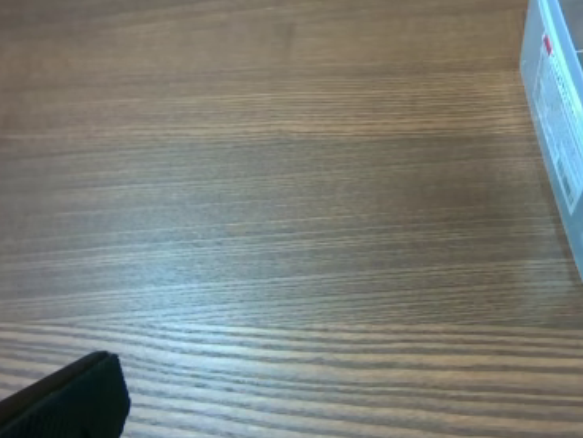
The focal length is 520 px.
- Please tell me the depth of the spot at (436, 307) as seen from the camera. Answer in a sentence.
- The spot at (436, 307) sits about 27 centimeters away.
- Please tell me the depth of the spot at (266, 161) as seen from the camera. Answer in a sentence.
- The spot at (266, 161) sits about 34 centimeters away.
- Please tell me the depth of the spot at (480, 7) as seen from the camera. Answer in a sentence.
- The spot at (480, 7) sits about 35 centimeters away.
